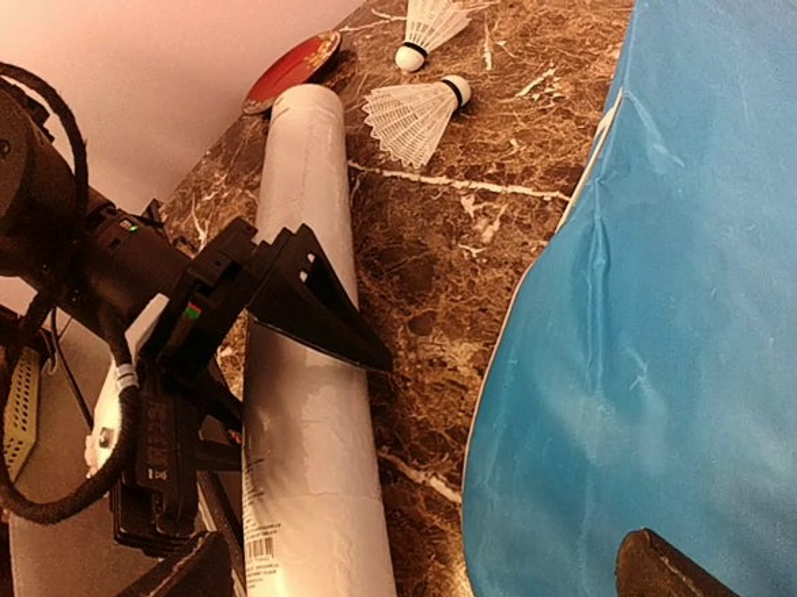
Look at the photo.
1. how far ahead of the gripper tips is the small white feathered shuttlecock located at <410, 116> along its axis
Looking down the gripper's axis, the fingertips are behind the small white feathered shuttlecock located at <410, 116> by 25.7 cm.
